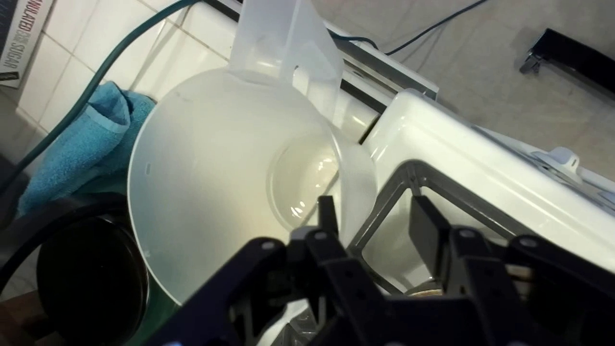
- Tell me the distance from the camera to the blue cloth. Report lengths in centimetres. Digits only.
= 36.1
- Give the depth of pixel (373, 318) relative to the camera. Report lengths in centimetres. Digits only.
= 7.8
